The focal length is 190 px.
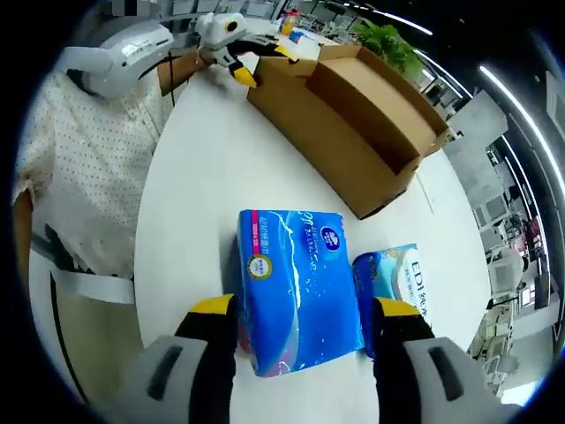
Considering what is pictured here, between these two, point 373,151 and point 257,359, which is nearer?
point 257,359

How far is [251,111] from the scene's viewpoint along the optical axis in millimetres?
278

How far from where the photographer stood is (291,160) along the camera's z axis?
0.264 metres

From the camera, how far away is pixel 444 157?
0.743 m

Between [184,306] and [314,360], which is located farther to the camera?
[184,306]

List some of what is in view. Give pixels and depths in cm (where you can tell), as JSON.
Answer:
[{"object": "blue pack", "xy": [295, 287], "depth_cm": 12.8}, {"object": "open cardboard box", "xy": [353, 124]}, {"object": "lighter pack", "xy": [402, 287], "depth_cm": 16.8}]

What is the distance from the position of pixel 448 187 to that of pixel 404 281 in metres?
0.629

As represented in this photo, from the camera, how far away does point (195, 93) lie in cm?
25.0

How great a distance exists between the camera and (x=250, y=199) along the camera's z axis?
0.699 ft

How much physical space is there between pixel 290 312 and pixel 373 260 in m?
0.116

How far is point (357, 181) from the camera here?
0.238m

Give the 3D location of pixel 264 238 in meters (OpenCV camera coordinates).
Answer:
(-0.024, 0.017, 0.137)

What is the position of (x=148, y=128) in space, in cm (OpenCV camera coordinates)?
(-28.9, -16.9, 24.5)

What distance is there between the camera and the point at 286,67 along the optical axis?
0.854 ft

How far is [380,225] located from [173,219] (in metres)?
0.294

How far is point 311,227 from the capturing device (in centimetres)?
15.4

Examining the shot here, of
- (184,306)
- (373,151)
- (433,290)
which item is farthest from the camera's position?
(433,290)

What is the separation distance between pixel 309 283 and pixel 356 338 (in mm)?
67
